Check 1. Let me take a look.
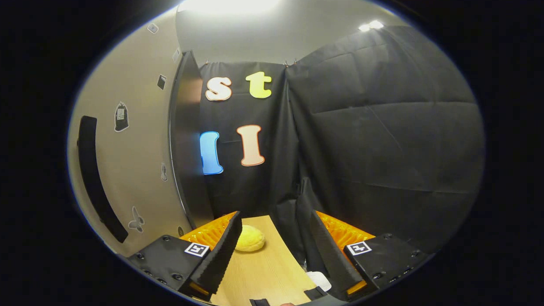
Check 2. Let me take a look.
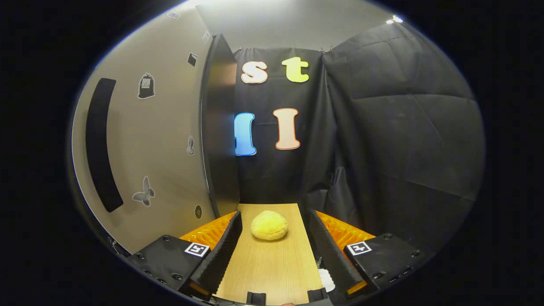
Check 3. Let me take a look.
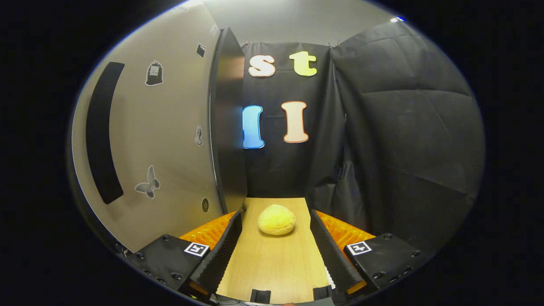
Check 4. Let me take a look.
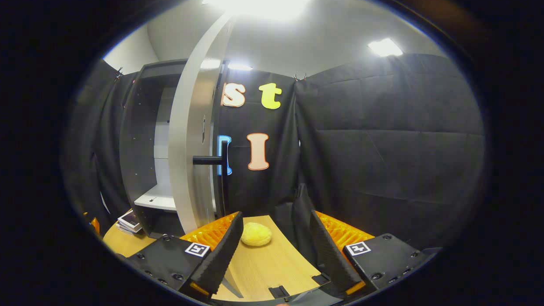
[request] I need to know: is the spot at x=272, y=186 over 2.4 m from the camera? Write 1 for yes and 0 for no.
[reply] 0
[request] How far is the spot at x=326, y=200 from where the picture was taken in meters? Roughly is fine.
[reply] 0.79 m
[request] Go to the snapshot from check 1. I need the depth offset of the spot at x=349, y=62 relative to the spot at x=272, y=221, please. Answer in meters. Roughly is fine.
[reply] -0.25 m
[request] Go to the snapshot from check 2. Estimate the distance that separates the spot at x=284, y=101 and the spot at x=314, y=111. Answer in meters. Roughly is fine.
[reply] 0.20 m
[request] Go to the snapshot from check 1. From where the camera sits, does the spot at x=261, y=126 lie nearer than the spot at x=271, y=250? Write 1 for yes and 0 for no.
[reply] 0
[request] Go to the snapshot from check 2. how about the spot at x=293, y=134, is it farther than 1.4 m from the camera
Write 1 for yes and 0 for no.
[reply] 0
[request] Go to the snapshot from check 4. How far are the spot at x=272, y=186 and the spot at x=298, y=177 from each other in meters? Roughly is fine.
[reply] 0.22 m
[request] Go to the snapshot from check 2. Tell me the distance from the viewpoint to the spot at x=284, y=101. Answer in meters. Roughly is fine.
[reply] 0.83 m
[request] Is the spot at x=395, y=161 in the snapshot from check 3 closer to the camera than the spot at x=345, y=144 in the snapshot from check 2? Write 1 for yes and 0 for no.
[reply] 1
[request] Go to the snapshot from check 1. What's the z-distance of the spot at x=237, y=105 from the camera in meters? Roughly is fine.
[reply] 0.86 m
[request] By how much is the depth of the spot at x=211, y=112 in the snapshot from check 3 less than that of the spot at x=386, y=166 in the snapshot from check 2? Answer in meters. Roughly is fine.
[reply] 0.11 m
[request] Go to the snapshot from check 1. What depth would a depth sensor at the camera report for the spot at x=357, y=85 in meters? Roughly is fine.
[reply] 0.47 m
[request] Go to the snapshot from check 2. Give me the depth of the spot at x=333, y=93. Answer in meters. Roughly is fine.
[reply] 0.74 m
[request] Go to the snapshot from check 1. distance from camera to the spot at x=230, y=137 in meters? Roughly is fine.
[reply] 0.85 m
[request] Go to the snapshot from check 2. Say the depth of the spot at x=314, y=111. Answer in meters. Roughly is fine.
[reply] 0.84 m
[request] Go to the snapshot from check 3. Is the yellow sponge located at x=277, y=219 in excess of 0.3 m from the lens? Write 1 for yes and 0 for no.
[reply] 1
